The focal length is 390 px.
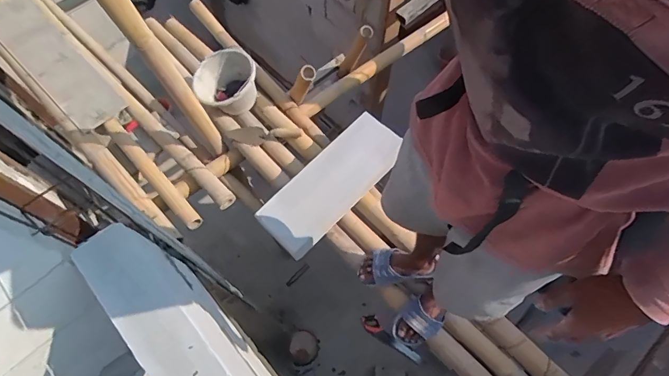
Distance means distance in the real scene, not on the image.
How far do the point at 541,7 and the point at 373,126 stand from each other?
1.145m

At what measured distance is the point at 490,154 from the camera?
45.8 centimetres

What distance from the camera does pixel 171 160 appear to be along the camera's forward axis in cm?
147.8

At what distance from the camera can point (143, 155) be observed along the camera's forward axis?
154.1cm

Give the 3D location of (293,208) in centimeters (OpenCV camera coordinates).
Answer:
(-13.4, 6.7, 127.1)

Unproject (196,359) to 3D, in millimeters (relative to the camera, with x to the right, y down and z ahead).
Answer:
(-222, 275, 627)

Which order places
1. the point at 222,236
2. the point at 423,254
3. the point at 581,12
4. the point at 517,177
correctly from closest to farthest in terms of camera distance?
the point at 581,12 → the point at 517,177 → the point at 423,254 → the point at 222,236

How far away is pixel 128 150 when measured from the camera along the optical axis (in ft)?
5.065

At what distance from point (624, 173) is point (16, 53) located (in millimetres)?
2007

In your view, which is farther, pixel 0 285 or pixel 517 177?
pixel 0 285

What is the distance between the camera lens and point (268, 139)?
146.4cm

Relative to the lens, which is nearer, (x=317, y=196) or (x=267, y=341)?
(x=317, y=196)

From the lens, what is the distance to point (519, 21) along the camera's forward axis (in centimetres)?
23.3

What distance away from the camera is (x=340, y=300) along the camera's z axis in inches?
110.08

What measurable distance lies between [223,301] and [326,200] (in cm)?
167.0

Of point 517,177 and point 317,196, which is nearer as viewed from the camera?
point 517,177

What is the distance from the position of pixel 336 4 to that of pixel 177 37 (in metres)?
0.927

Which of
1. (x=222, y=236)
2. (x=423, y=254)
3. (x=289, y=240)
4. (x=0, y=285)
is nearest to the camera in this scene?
(x=0, y=285)

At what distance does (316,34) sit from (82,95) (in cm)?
146.1

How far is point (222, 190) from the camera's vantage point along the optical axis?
1445mm

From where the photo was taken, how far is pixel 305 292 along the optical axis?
279.9 cm

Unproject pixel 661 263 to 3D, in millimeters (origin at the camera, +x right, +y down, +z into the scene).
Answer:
(342, 79, 417)

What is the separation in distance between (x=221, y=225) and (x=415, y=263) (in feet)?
6.376
